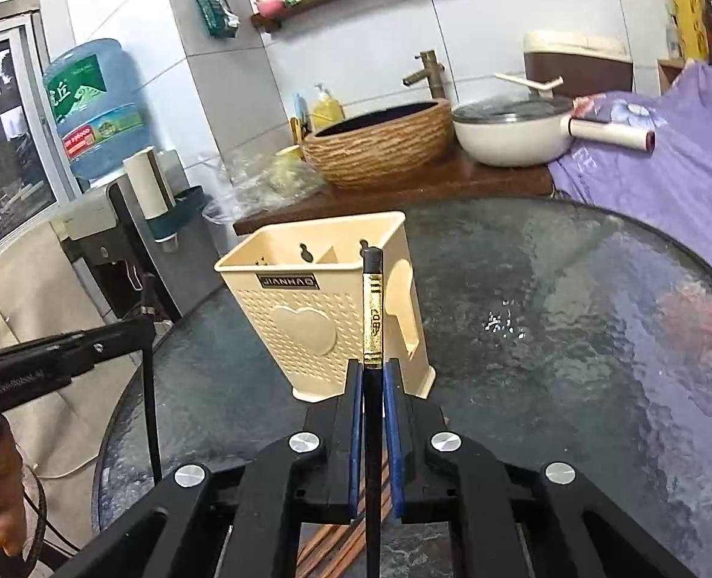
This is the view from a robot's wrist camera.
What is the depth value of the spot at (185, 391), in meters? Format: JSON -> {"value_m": 0.413}
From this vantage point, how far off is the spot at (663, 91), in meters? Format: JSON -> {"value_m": 0.718}
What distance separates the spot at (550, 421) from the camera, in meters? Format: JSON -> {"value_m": 0.245}
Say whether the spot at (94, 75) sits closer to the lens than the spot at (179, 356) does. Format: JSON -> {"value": false}
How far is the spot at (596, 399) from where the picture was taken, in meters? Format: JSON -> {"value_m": 0.242}
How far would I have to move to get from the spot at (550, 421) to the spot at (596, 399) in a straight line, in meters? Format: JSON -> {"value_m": 0.043}
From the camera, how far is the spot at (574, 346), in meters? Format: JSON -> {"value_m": 0.295}
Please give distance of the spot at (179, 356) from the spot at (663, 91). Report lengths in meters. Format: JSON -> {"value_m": 1.399}
